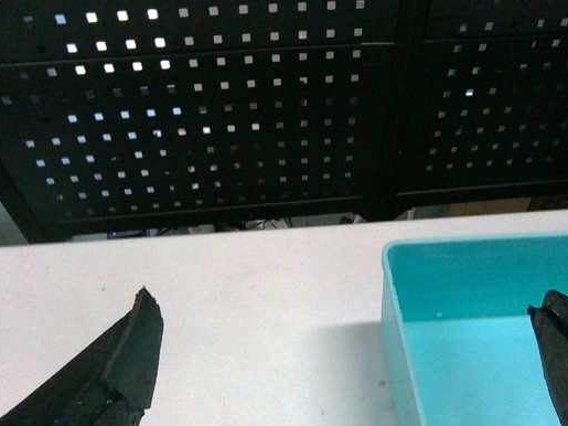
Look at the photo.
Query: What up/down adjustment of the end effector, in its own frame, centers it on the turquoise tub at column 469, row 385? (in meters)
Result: 0.215 m down
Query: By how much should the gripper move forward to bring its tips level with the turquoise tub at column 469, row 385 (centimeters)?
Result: 14.9 cm
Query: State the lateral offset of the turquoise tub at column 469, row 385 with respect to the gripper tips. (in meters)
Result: 0.112 m to the right
